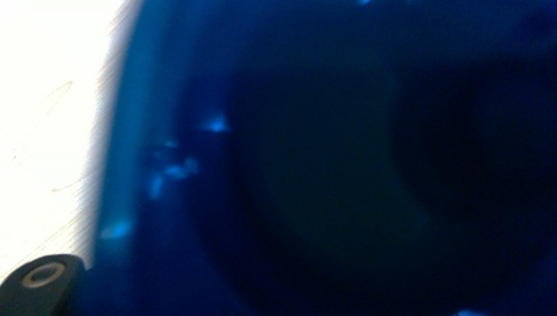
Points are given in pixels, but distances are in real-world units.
The Euclidean distance from the spot at x=74, y=98 to the spot at x=49, y=246 measures 9.9 centimetres.
Measured from the camera, the spot at x=97, y=30 is 19.6 centimetres away.
Relative to the camera, the spot at x=112, y=50 sits at a depth of 19.4 centimetres.
The spot at x=61, y=105 has a depth from the camera of 19.2 centimetres.
